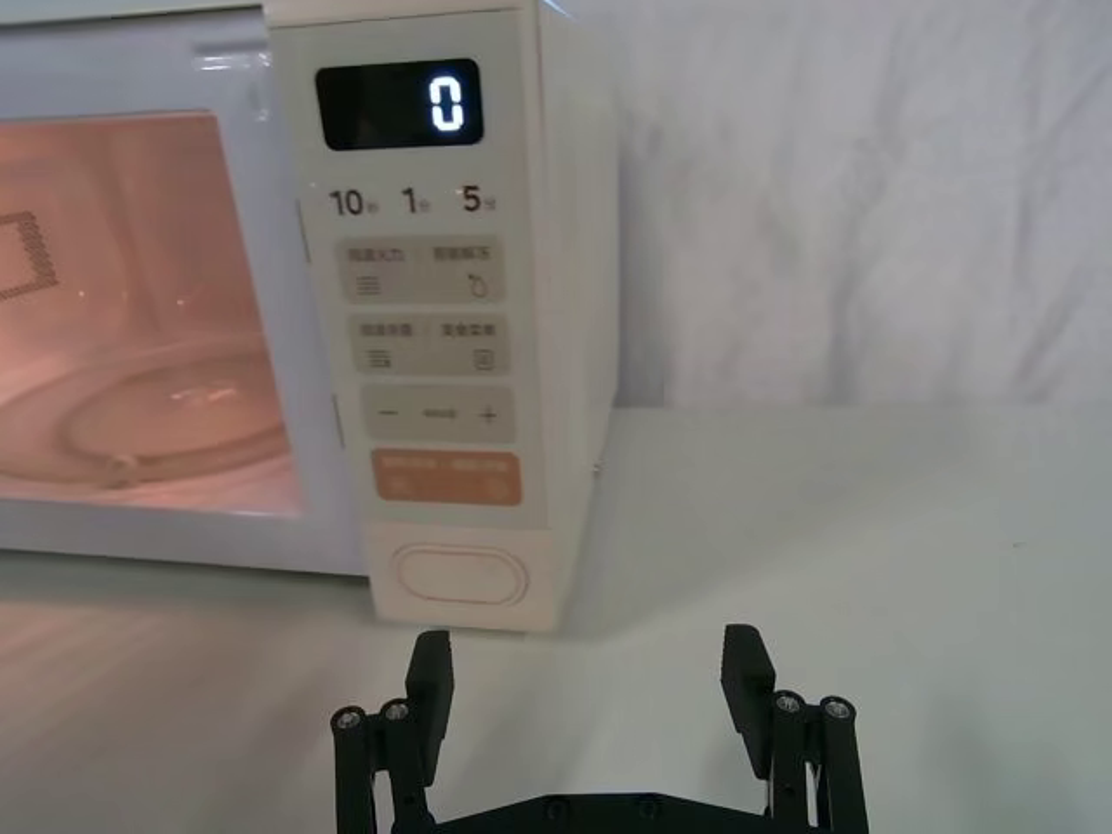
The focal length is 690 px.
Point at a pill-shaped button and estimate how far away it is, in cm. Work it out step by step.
Pixel: (457, 574)
Edges: (394, 570), (528, 578)
Size in the image = √((528 - 394)² + (578 - 570)²) = 134 px
True size ≈ 5.7 cm
Depth = focal length · true size / size in the image = 690 · 5.7 / 134 = 29.4 cm
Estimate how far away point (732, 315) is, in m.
0.58
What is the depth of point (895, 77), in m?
0.49
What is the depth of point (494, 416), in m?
0.25
